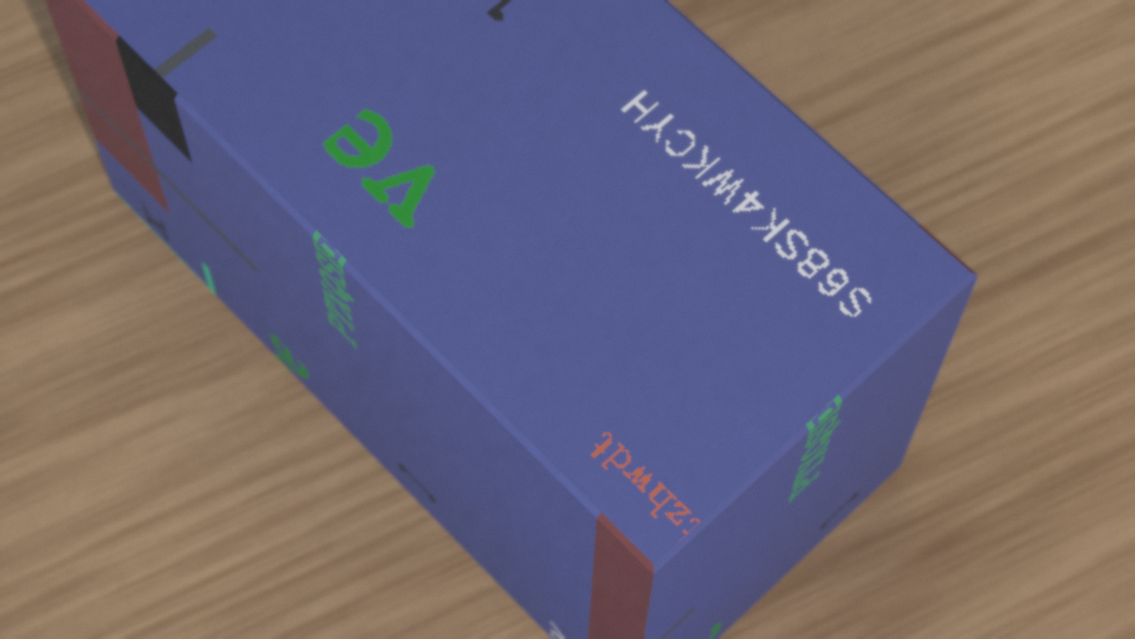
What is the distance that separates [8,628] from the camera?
14.45 inches

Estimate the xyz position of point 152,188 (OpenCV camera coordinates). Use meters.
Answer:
(-0.068, -0.021, 0.373)

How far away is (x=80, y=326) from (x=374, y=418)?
2.42 inches

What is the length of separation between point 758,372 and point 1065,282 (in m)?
0.109

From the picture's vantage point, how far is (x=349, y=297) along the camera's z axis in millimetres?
320

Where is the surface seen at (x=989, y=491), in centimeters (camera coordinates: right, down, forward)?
(7.0, 2.8, 37.9)

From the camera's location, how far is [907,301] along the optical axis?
12.21 inches

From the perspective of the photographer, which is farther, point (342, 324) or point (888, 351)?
point (342, 324)

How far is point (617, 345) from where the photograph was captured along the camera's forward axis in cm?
30.7

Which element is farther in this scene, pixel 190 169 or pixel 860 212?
pixel 190 169

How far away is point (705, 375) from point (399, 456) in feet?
0.247

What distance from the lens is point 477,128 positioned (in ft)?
1.051

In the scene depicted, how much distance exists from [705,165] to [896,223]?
2.7 cm

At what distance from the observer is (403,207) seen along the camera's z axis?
1.033 ft

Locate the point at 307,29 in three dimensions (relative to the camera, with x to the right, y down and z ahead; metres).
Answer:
(-0.037, -0.041, 0.327)

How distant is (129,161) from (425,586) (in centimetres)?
8.4

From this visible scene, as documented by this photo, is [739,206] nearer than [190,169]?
Yes

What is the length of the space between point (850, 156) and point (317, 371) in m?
0.104

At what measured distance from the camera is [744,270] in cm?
31.2

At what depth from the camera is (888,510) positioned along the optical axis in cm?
37.7

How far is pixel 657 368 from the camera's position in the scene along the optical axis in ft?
1.002
